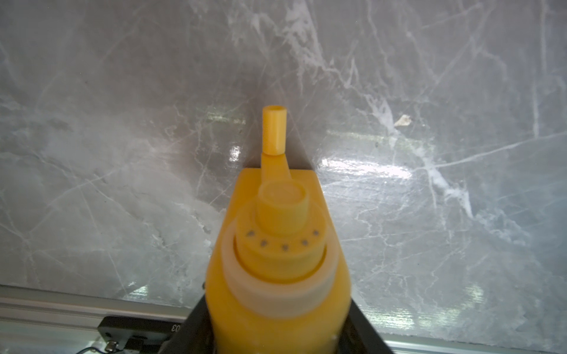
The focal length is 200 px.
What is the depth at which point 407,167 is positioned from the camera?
0.380 feet

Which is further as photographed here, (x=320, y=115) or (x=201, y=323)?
(x=320, y=115)

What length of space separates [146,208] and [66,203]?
0.194 ft

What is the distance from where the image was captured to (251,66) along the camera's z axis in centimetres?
9.5

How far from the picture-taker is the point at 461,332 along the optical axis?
0.20m

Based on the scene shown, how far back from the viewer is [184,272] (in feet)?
0.56

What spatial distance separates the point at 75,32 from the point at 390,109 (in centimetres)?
15.5

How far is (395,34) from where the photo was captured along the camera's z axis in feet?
0.28

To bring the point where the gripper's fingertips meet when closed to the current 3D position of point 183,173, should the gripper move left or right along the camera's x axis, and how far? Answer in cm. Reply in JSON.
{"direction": "left", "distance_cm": 5.9}

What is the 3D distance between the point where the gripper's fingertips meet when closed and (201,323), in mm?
41

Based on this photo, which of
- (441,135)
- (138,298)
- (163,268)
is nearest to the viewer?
(441,135)

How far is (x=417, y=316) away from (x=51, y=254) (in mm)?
331

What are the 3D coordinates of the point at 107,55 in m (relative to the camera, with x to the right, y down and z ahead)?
(-0.082, -0.054, 0.096)

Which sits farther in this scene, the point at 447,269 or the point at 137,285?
the point at 137,285

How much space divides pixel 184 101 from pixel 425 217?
16.2 cm

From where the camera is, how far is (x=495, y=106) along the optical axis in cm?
9.8

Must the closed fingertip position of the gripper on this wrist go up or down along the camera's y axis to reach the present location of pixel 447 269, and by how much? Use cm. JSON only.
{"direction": "down", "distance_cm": 1.9}

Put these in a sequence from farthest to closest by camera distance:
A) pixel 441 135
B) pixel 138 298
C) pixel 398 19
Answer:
1. pixel 138 298
2. pixel 441 135
3. pixel 398 19

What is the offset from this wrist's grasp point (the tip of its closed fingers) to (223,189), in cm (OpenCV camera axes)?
(-3.5, -4.1, 3.4)

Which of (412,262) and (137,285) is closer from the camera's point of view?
(412,262)

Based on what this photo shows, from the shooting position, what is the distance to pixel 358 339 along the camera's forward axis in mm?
61

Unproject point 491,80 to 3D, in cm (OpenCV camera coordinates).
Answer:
(10.1, -4.1, 9.3)

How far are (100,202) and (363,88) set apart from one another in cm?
18.1

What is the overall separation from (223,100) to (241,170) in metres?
0.04

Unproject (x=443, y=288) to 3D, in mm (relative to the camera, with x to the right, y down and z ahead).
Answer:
(138, 89, 165)

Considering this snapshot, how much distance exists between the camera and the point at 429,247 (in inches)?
5.71

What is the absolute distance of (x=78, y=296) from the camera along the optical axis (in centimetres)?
20.3
